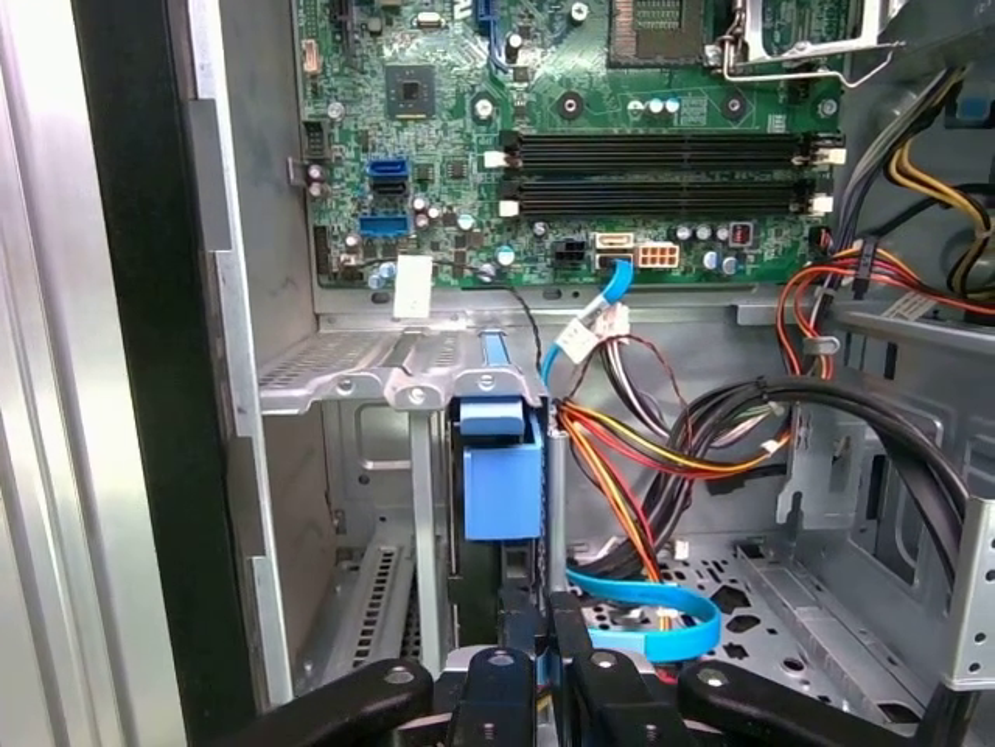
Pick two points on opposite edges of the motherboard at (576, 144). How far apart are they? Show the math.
Physical span ≈ 23.8 cm
Edges: (305, 144), (841, 144)
Span in the image = 841 - 305 = 536 px
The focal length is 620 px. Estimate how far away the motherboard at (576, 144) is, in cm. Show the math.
Depth = focal length * physical span / span in the image = 620 * 23.8 / 536 = 27.5 cm
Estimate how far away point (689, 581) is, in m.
0.32
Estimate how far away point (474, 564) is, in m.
0.17
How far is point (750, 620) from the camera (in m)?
0.28
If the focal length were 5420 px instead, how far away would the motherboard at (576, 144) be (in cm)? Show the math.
Depth = focal length * physical span / span in the image = 5420 * 23.8 / 536 = 240.7 cm
